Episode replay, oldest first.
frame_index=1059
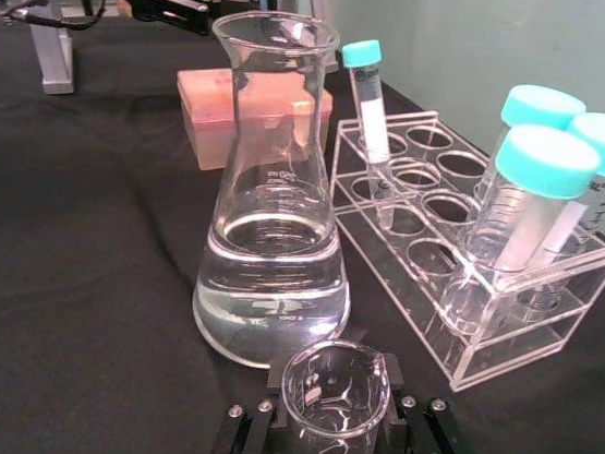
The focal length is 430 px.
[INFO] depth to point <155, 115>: 42.3 cm
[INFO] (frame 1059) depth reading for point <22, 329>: 22.5 cm
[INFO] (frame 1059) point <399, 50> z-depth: 107.9 cm
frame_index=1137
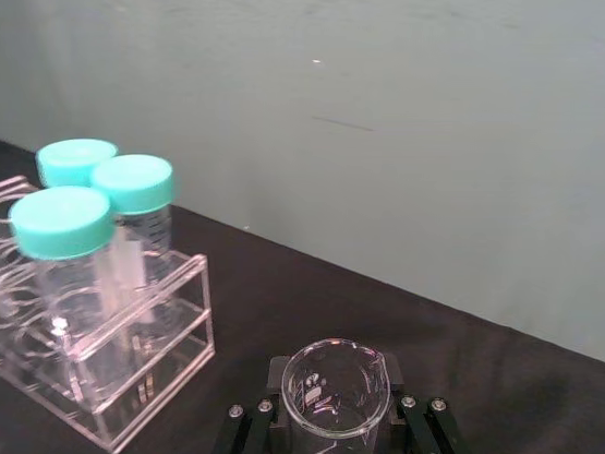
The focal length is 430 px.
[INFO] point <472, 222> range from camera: 66.5 cm
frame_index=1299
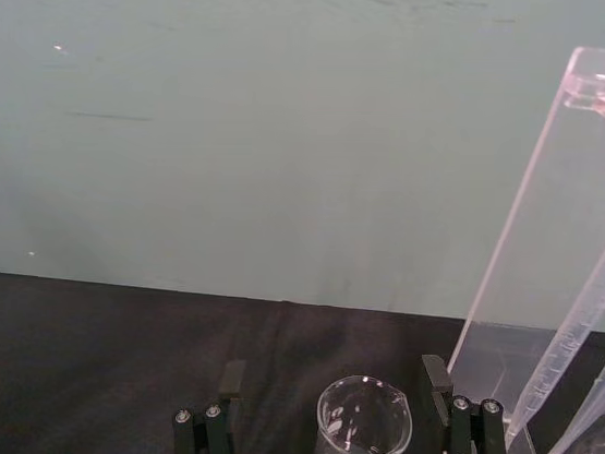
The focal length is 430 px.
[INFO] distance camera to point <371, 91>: 56.1 cm
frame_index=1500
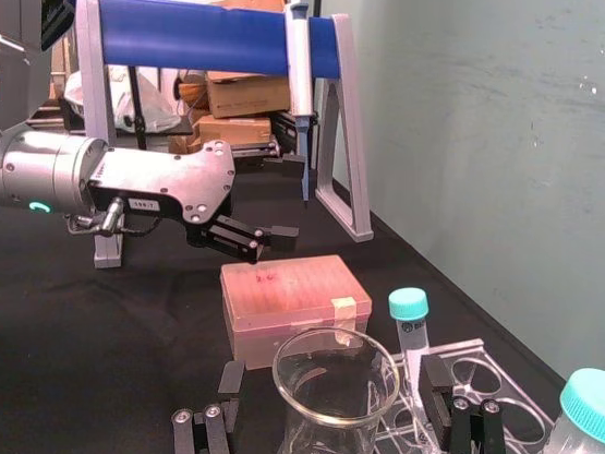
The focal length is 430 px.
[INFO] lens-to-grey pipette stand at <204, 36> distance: 44.7 cm
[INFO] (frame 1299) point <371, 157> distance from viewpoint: 62.1 cm
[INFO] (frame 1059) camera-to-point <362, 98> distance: 24.9 cm
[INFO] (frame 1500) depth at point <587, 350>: 73.2 cm
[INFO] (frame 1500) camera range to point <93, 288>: 43.3 cm
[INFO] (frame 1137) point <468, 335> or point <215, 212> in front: point <468, 335>
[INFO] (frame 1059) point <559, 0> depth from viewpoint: 66.7 cm
